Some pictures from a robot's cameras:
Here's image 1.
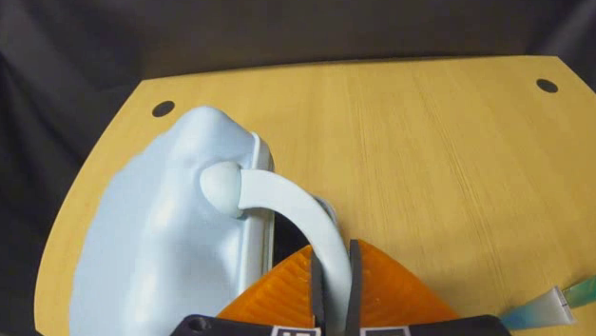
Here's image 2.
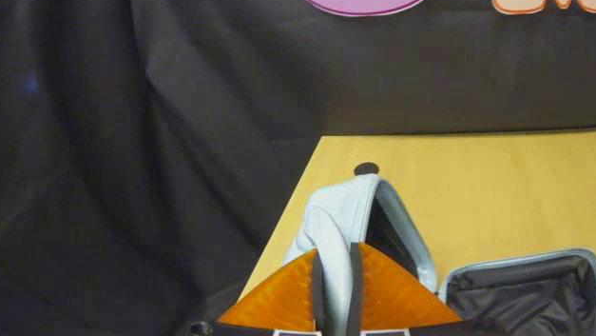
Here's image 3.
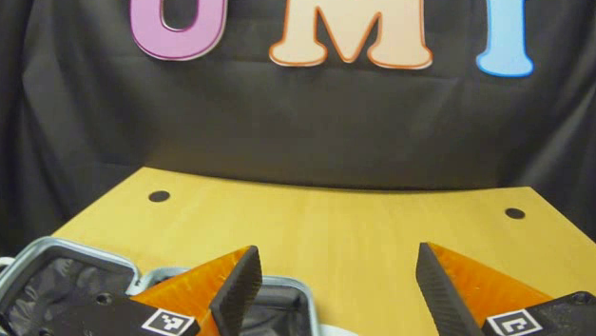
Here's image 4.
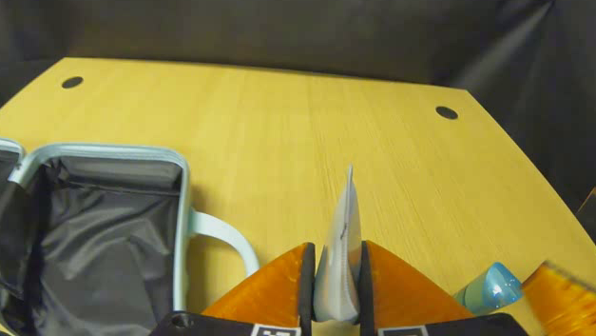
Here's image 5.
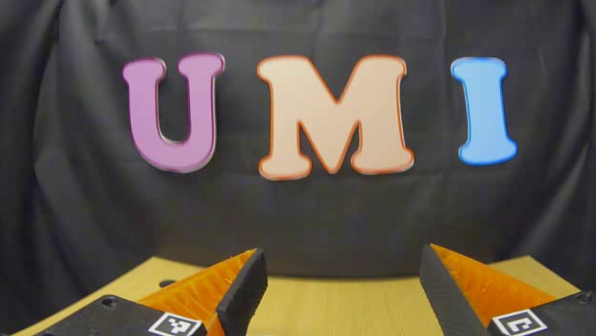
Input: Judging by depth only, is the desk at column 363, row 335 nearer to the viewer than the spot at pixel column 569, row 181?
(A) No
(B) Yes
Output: (B)
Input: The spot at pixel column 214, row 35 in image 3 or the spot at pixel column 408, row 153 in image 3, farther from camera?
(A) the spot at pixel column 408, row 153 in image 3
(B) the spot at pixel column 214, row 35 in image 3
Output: (A)
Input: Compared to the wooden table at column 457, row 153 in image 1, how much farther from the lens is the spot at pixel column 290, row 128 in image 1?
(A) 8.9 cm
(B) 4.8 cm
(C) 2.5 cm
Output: (A)
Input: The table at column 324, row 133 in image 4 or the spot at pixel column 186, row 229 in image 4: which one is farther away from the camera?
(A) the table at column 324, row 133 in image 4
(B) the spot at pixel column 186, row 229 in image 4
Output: (A)
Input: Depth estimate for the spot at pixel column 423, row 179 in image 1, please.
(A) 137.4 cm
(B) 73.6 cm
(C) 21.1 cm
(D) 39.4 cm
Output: (D)
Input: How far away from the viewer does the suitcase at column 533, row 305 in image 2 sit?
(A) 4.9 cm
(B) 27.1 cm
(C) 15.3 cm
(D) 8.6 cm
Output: (B)
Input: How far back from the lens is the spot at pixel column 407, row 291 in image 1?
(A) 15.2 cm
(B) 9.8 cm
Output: (B)
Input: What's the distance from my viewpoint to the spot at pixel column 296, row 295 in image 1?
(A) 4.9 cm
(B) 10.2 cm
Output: (B)
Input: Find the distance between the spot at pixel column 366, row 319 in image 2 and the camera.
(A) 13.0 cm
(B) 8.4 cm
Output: (B)
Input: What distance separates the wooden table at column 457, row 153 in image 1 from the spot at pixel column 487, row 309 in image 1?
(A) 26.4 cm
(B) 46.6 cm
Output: (A)
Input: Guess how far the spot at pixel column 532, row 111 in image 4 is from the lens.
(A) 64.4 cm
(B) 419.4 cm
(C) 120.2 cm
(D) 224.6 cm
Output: (A)
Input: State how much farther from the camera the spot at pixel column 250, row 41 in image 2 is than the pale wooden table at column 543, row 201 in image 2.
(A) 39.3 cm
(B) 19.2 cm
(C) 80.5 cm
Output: (B)
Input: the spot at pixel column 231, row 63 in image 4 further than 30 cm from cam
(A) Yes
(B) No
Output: (A)
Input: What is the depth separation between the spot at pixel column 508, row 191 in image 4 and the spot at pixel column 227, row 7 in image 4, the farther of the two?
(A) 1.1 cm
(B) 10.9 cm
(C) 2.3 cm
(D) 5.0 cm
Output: (B)
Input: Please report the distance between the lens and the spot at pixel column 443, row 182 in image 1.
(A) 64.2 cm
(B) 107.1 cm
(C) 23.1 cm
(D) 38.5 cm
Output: (D)
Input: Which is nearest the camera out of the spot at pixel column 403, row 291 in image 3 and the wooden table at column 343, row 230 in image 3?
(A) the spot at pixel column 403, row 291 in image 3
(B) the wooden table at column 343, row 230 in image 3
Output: (A)
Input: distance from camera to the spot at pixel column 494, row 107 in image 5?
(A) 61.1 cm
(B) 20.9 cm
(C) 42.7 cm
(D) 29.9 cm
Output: (A)
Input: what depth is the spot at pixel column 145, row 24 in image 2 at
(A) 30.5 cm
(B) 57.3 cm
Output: (B)
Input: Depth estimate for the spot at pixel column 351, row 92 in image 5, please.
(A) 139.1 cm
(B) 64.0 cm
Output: (B)
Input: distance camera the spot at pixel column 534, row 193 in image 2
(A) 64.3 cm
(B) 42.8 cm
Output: (B)
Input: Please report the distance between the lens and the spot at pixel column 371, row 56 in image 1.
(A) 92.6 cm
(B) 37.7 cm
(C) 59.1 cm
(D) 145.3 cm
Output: (C)
